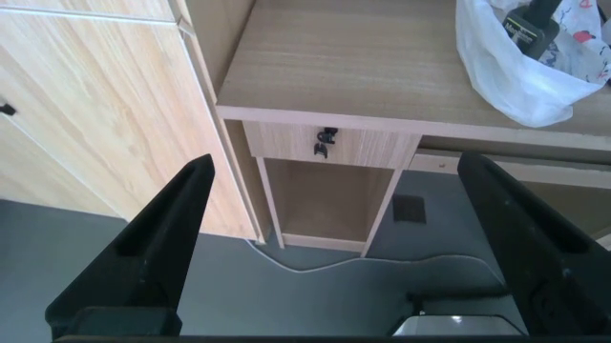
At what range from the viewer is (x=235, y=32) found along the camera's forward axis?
567mm

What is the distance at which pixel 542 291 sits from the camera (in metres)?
0.085

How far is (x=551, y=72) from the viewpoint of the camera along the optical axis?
378 mm

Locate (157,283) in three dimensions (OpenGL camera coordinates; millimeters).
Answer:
(-40, -29, -85)

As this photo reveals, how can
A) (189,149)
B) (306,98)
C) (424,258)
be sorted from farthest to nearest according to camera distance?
(424,258)
(189,149)
(306,98)

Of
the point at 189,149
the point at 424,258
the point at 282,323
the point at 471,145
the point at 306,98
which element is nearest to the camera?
the point at 306,98

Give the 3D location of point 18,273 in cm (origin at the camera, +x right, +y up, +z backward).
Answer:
(-97.3, -32.7, -107.1)

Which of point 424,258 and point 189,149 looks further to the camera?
point 424,258

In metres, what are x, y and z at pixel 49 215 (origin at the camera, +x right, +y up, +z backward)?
(-0.976, -0.147, -1.199)

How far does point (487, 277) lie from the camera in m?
1.048

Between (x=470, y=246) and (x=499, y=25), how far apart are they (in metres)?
0.877

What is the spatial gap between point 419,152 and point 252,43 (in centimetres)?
34.8

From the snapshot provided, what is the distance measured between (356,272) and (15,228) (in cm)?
125.5

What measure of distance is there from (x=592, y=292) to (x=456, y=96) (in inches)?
18.47

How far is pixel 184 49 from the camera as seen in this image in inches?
17.12

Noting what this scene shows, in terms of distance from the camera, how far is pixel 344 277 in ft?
3.443

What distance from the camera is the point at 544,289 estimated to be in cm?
8.4

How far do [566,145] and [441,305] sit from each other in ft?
2.342

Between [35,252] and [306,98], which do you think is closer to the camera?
[306,98]

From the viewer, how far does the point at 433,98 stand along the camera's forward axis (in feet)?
1.581

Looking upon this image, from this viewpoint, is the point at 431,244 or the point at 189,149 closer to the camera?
the point at 189,149

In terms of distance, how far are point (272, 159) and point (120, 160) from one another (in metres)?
0.343

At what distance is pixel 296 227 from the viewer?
3.298 ft
